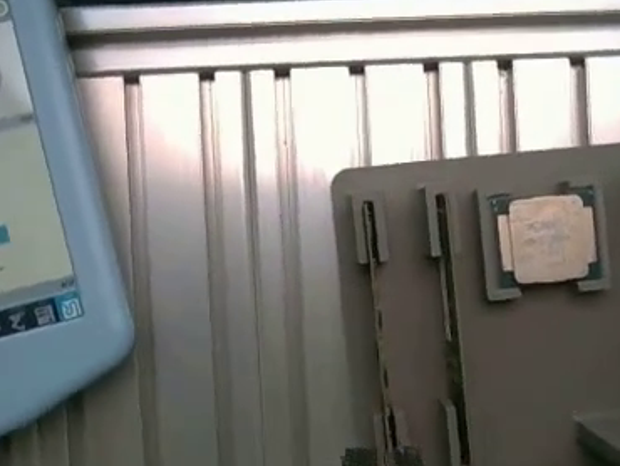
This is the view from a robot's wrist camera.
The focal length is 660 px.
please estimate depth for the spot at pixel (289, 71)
About 358 millimeters

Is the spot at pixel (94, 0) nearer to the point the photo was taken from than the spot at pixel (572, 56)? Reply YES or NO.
NO

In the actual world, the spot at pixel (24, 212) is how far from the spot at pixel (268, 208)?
About 119 millimeters

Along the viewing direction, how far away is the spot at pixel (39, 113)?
About 322 millimeters

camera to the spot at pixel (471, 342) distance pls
About 340 millimeters

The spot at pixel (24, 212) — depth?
About 322 millimeters

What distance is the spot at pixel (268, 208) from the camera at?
About 351 millimeters

